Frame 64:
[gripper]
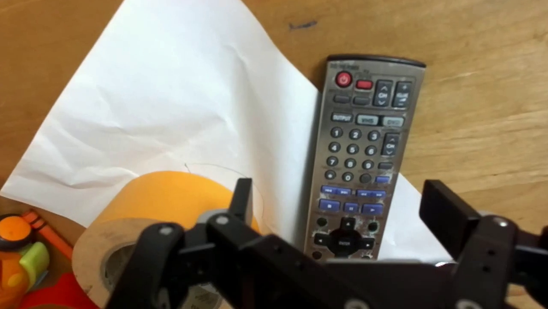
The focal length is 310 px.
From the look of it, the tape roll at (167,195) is 19.6 cm from the camera.
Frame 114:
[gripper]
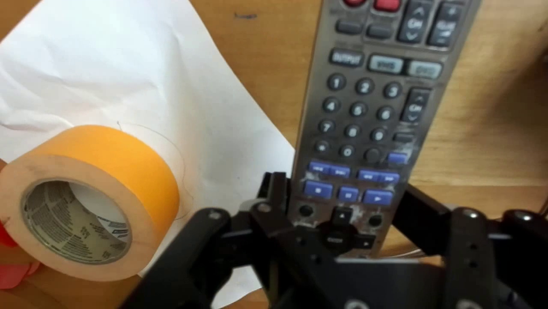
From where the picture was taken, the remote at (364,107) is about 12.1 cm away.
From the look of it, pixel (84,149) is 20.5 cm from the camera.
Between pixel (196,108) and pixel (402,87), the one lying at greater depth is pixel (196,108).
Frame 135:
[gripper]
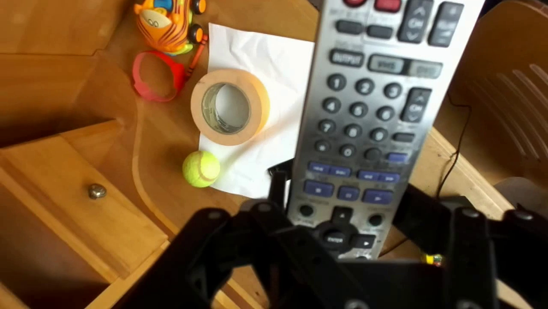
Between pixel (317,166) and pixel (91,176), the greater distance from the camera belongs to pixel (91,176).
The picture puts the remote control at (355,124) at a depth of 12.2 cm.
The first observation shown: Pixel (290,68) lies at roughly 17.4 cm from the camera.
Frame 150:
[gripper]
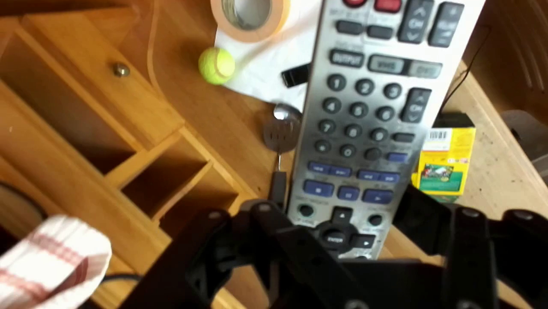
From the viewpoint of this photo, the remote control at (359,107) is 11.7 cm away.
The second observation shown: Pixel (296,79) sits 21.6 cm from the camera.
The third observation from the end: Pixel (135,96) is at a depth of 22.8 cm.
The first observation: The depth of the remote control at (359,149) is 18.2 cm.
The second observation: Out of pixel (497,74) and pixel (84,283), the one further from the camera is pixel (84,283).
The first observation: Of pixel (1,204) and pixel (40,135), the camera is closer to pixel (40,135).
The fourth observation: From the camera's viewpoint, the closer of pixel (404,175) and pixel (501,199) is pixel (404,175).
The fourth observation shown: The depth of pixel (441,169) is 49.6 cm.
